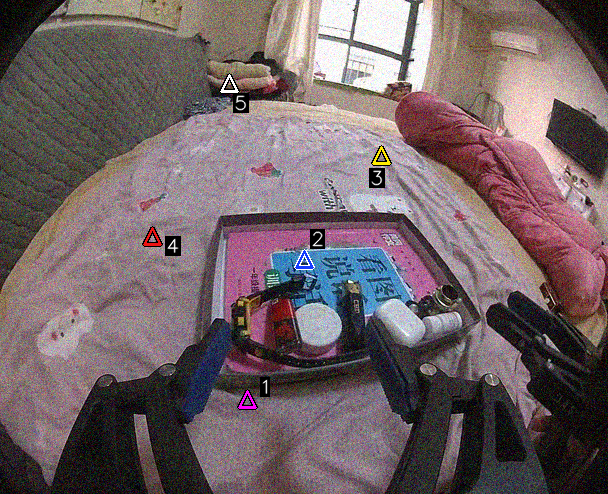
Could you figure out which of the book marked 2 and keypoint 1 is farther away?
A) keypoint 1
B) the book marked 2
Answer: B
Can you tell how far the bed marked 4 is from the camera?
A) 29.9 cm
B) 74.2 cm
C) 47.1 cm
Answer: A
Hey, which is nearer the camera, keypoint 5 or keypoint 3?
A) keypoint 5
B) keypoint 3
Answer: B
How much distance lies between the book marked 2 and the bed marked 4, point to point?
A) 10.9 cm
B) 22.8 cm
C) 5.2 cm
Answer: B
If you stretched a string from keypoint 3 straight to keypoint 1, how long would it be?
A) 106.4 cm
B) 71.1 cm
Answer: B
